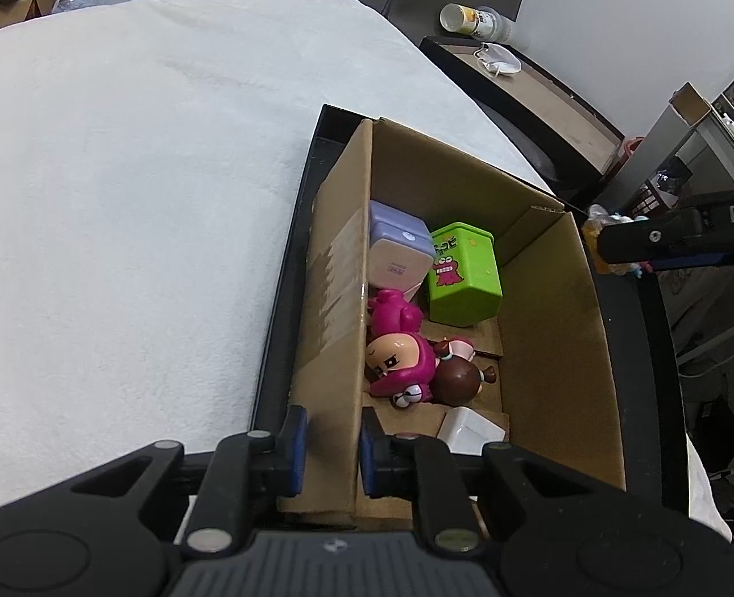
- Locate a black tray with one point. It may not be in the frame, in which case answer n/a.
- [282, 300]
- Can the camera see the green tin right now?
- Yes.
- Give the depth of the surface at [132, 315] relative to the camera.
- 210 millimetres.
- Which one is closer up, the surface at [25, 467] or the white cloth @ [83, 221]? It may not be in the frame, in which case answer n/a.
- The surface at [25, 467].
